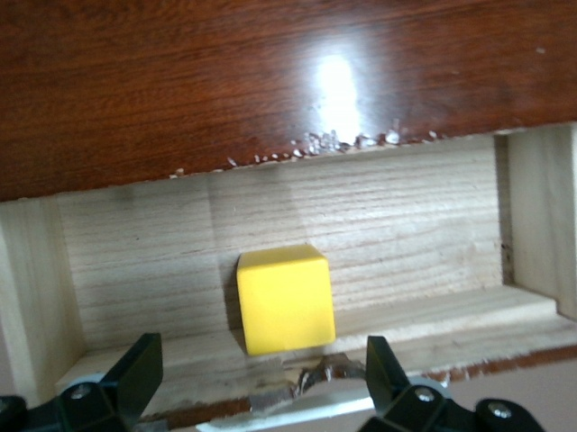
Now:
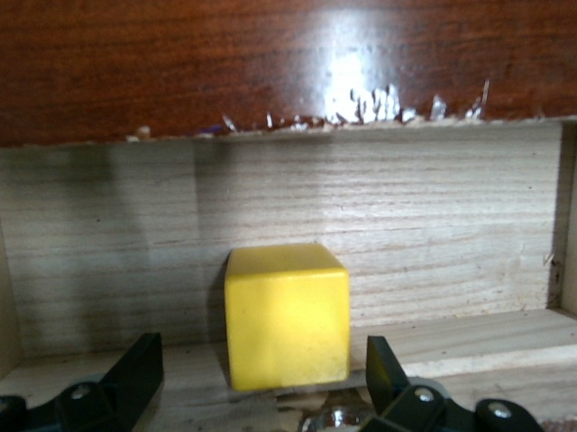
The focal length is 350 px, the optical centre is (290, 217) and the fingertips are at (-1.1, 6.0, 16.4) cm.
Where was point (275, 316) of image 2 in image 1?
[276, 296]
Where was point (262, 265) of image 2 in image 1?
[264, 261]
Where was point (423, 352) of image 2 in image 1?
[396, 322]
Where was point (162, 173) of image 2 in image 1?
[184, 198]
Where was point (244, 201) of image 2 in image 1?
[248, 215]
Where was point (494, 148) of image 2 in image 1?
[441, 158]
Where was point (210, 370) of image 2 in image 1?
[230, 346]
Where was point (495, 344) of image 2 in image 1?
[454, 312]
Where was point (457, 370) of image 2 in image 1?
[423, 333]
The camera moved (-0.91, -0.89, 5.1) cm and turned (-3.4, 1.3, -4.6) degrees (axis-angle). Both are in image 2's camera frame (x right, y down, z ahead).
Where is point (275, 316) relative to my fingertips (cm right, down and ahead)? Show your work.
In image 1: (276, 296)
Lens distortion: small
With the camera's turn undone = (276, 296) rotated by (3.4, -1.3, 4.6) degrees = (263, 273)
Parallax in y = 273 - 316 = -43 px
Pixels from centre = 273 - 217 = 56 px
Depth = (focal length * move down - pixels from centre * move ahead) / parallax = (350 * (-0.89) - 56 * 5.1) / (-43) = (-311.5 - 285.6) / (-43) = -597.1 / (-43) = 13.9 cm
Right of the camera = (x - centre x) * depth / focal length = (275 - 290) * 13.9 / 350 = -0.6 cm
Down from the camera = (y - centre y) * depth / focal length = (316 - 217) * 13.9 / 350 = 3.9 cm
Offset = (right, down, depth) - fingertips = (-0.6, 3.9, 13.9) - (-1.1, 6.0, 16.4) = (0.5, -2.1, -2.5) cm
Between the fingers? no
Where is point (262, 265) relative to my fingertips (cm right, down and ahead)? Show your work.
In image 1: (264, 261)
Lens distortion: small
With the camera's turn undone = (264, 261) rotated by (3.4, -1.3, 4.6) degrees = (254, 238)
Parallax in y = 238 - 265 = -27 px
Pixels from centre = 238 - 217 = 21 px
Depth = (focal length * move down - pixels from centre * move ahead) / parallax = (350 * (-0.89) - 21 * 5.1) / (-27) = (-311.5 - 107.1) / (-27) = -418.6 / (-27) = 15.5 cm
Right of the camera = (x - centre x) * depth / focal length = (262 - 290) * 15.5 / 350 = -1.2 cm
Down from the camera = (y - centre y) * depth / focal length = (265 - 217) * 15.5 / 350 = 2.1 cm
Offset = (right, down, depth) - fingertips = (-1.2, 2.1, 15.5) - (-1.1, 6.0, 16.4) = (-0.1, -3.9, -0.9) cm
Between the fingers? no
